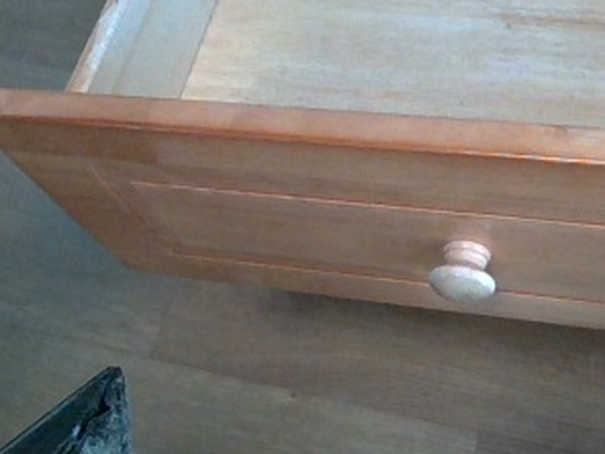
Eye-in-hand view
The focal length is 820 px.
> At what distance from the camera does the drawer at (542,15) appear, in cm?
39.5 centimetres
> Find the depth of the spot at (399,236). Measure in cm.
31.2 centimetres
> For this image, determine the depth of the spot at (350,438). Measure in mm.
629 millimetres
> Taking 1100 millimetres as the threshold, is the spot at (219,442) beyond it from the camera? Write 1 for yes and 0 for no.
0
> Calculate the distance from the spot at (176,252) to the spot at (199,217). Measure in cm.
5.1 centimetres
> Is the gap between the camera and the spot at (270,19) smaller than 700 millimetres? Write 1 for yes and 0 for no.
1
